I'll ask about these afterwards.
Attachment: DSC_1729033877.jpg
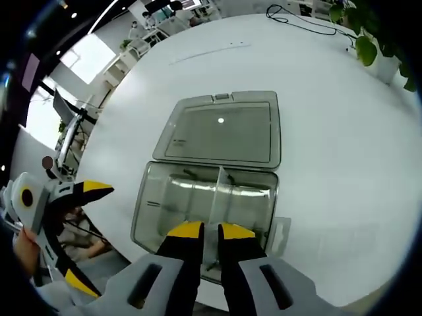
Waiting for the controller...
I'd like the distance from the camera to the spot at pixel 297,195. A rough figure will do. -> ~137 mm
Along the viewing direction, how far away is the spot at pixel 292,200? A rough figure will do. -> ~138 mm
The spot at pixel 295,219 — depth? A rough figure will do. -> ~128 mm
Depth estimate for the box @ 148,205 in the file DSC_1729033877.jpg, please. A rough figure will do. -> ~174 mm
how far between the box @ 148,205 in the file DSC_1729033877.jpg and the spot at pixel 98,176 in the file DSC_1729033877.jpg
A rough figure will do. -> ~298 mm
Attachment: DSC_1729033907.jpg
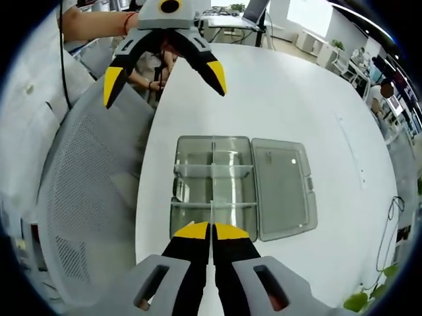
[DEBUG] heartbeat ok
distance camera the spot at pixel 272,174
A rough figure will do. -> ~212 mm
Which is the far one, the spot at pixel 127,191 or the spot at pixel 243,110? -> the spot at pixel 243,110
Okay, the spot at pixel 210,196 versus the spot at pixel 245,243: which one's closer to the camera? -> the spot at pixel 245,243
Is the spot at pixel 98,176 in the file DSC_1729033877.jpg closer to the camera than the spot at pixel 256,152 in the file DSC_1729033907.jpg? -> no
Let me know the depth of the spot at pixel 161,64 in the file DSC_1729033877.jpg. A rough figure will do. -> ~436 mm
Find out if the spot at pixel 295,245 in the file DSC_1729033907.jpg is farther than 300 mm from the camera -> no
